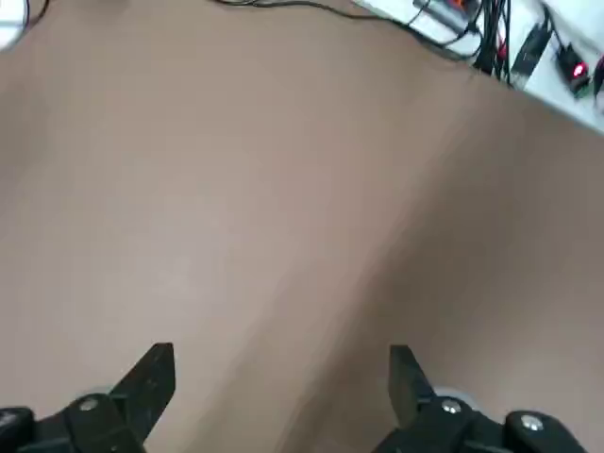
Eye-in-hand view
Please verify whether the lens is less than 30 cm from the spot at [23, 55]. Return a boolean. False
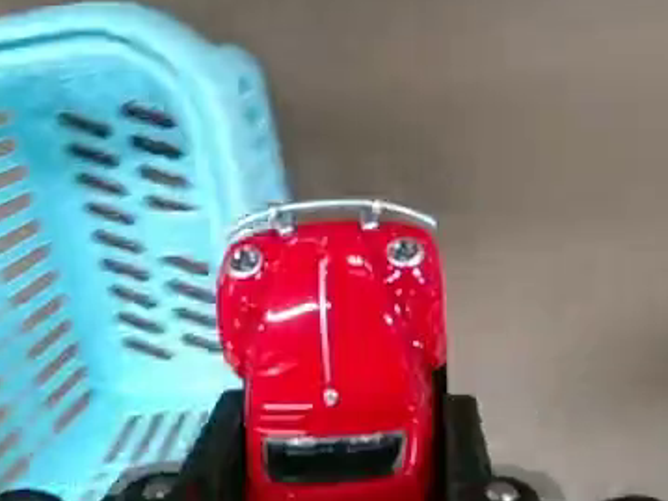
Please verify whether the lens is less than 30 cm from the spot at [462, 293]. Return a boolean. False
